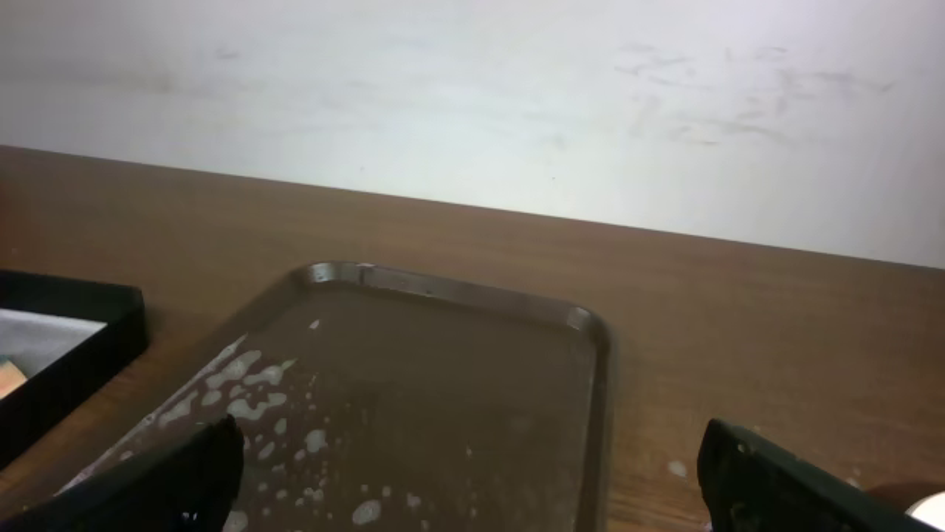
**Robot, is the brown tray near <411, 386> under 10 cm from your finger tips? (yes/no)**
No.

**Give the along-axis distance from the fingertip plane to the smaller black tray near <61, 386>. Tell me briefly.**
16.8 cm from the fingertips.

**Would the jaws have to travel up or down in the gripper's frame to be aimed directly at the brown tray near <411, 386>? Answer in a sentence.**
In gripper coordinates, pointing straight at the brown tray near <411, 386> requires the gripper to move down.

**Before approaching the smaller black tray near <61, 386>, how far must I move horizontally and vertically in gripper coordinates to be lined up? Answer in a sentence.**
The gripper should go 26.0 cm left and 12.5 cm down.

